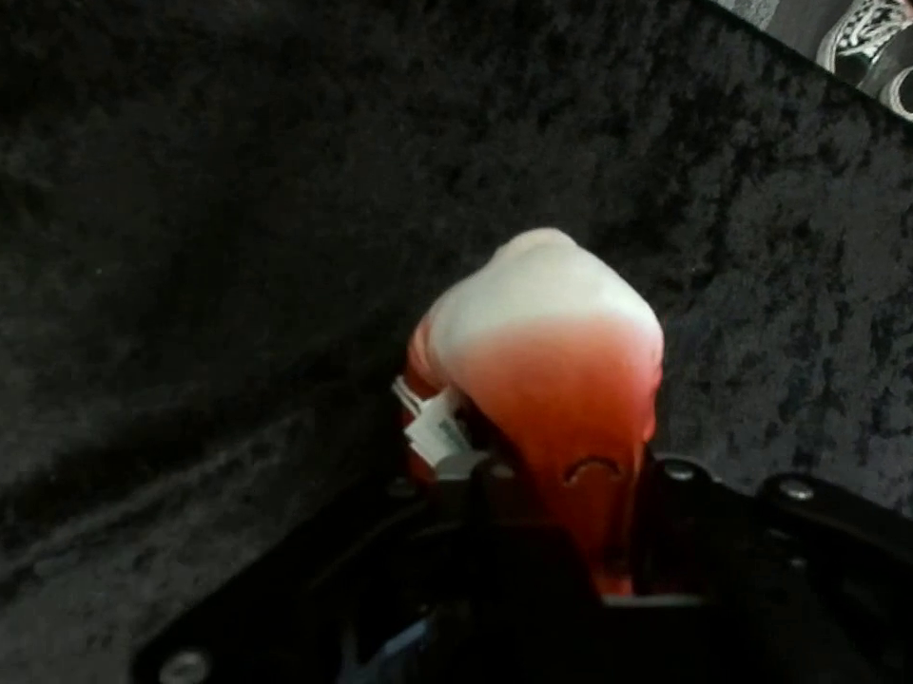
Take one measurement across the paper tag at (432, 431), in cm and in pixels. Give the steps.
Actual size: about 1.1 cm
Edge pixels: (411, 441), (457, 420)
Size in the image = sqrt((457 - 411)^2 + (441 - 420)^2) = 51 px
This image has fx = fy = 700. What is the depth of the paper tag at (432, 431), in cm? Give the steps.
Depth = focal length * actual size / size in the image = 700 * 1.1 / 51 = 15.1 cm
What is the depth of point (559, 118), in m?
0.20
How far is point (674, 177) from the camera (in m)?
0.21
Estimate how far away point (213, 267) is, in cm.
18.5
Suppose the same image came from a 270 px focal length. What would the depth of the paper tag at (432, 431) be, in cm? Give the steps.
Depth = focal length * actual size / size in the image = 270 * 1.1 / 51 = 5.8 cm
